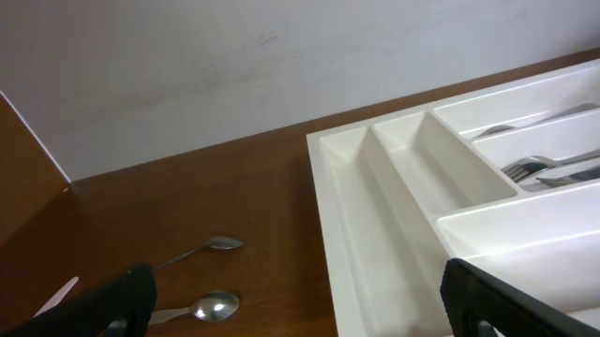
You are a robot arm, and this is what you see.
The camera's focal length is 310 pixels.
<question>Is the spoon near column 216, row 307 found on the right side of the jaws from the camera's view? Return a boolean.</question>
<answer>False</answer>
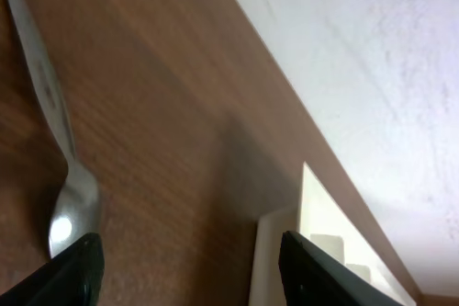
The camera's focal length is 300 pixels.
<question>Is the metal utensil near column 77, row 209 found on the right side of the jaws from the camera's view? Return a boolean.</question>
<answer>False</answer>
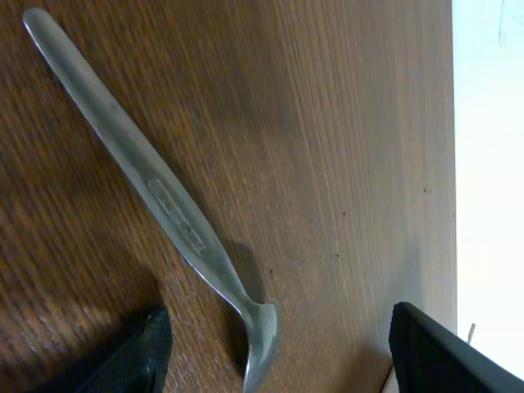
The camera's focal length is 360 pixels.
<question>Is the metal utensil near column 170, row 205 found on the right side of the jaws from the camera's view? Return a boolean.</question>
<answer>False</answer>
